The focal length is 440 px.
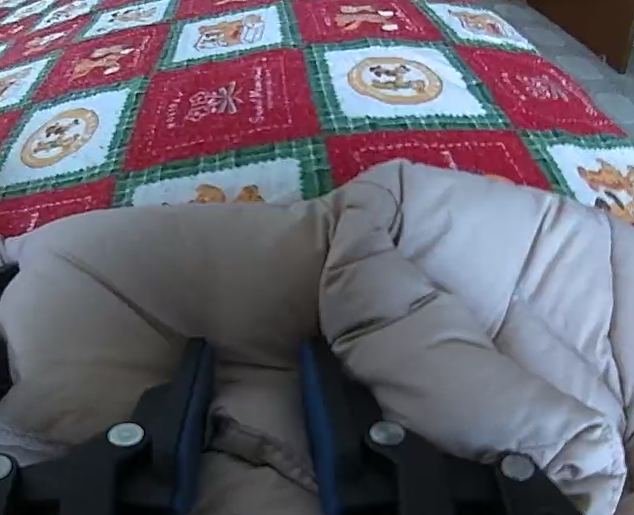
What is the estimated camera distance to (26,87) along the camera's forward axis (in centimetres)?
24.6

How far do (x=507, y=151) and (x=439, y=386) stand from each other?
0.125 m

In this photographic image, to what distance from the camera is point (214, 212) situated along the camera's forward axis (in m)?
0.119

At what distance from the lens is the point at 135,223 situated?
113 mm

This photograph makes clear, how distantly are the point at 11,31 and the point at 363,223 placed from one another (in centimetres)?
50.0

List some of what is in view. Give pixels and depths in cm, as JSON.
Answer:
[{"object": "beige puffer jacket", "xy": [517, 298], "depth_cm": 10.8}]

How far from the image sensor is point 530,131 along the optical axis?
183mm

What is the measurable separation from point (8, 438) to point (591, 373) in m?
0.150

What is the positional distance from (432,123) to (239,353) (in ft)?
0.438

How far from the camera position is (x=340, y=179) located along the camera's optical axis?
0.536ft

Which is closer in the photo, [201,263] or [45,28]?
[201,263]

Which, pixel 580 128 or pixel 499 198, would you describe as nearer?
pixel 499 198

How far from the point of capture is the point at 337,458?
0.231 ft

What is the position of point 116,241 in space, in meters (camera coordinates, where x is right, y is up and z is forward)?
(-0.053, 0.004, 0.109)

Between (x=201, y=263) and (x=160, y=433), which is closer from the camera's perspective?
(x=160, y=433)

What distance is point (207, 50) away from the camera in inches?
9.64

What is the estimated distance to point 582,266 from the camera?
0.110 m

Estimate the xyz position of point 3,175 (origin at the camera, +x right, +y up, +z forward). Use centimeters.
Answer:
(-16.1, 4.2, 18.3)
